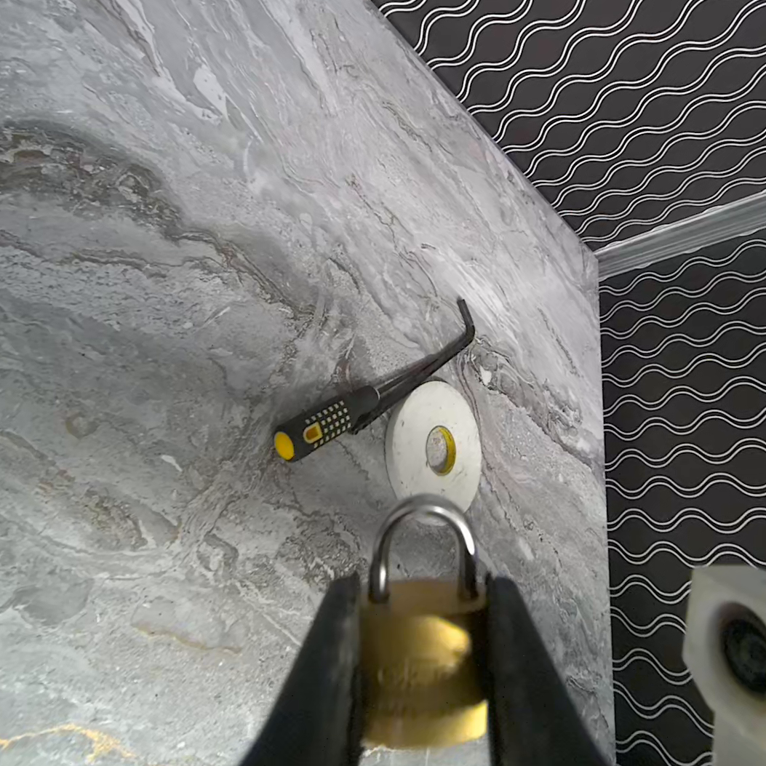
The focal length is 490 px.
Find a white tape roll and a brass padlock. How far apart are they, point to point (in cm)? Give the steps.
White tape roll: pixel (431, 432), depth ≈ 44.8 cm
Brass padlock: pixel (421, 617), depth ≈ 8.1 cm
Gap across the image ≈ 4.5 cm
Depth gap = 44.8 − 8.1 = 36.7 cm
Total distance = √(gap across the image² + depth gap²) = √(4.5² + 36.7²) = 37.0 cm
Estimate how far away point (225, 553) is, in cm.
29.8
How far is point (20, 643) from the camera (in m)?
0.224
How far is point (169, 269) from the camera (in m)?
0.308
